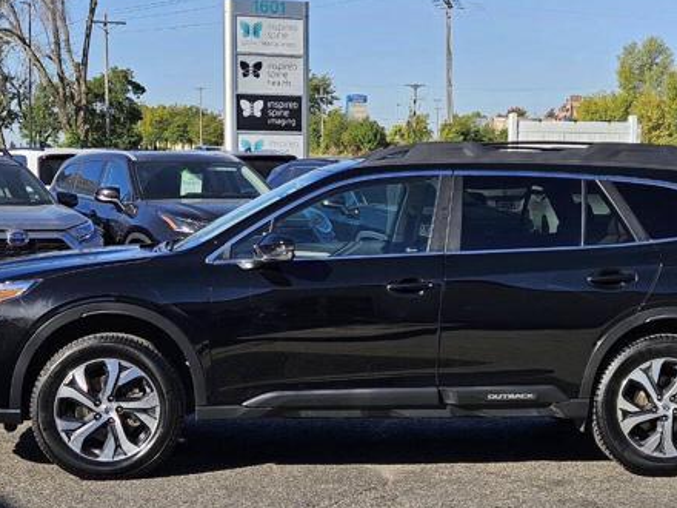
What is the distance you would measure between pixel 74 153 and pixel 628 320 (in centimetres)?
1260

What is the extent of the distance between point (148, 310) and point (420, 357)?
1.44 meters

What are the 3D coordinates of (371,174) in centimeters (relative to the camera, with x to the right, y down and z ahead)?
(18, -43, 584)

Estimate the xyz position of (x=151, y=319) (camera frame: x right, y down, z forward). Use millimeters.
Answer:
(-962, 337, 5521)

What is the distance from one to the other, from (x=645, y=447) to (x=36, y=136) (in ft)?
225

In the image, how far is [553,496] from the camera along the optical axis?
5.34m

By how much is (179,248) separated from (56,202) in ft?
19.1

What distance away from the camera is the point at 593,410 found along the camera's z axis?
5701mm

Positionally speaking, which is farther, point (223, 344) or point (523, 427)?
point (523, 427)

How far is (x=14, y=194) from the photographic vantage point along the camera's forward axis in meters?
11.0

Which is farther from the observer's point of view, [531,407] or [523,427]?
[523,427]

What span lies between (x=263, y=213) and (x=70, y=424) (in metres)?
1.49

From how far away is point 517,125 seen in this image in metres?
35.0

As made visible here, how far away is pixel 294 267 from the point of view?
5.61 metres

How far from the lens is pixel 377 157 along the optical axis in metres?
6.12

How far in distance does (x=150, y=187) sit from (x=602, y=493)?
777cm

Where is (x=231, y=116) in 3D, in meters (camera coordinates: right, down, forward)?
(-2.53, -3.26, 25.40)

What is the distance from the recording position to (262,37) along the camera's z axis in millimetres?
25730

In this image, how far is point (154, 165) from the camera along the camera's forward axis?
1233 cm

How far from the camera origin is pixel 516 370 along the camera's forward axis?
18.4 ft

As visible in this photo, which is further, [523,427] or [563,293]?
[523,427]
